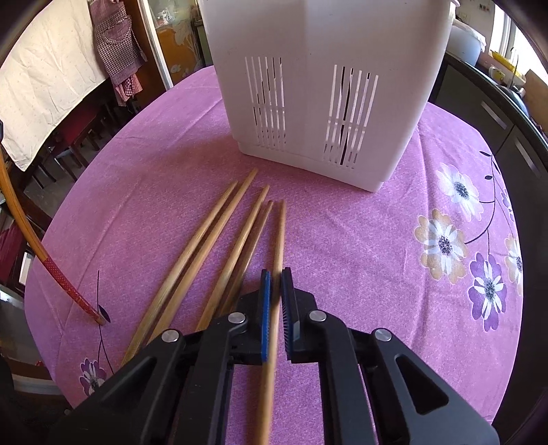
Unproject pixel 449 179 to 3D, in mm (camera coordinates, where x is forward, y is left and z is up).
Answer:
(160, -188, 49)

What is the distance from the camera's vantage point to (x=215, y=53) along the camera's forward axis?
9.7cm

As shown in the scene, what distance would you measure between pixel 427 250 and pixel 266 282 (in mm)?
124

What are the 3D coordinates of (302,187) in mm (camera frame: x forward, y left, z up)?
(162, -24, 30)

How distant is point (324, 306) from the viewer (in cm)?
11.9

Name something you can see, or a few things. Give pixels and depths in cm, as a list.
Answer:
- pink floral table (394, 246): 13.2 cm

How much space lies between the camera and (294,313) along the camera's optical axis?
0.083m

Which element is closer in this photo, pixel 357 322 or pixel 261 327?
pixel 261 327

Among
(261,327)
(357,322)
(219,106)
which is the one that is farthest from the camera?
(219,106)

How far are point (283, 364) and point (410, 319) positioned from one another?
8.6cm

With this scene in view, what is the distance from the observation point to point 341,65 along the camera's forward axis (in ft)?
0.260

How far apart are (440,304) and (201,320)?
0.539 feet

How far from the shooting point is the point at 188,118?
0.752ft

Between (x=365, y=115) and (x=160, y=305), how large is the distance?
0.575 ft

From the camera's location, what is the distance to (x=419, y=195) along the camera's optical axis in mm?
151

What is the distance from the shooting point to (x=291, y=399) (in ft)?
0.301

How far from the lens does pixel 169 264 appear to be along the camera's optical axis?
0.138 metres

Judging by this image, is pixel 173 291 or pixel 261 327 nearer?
pixel 261 327
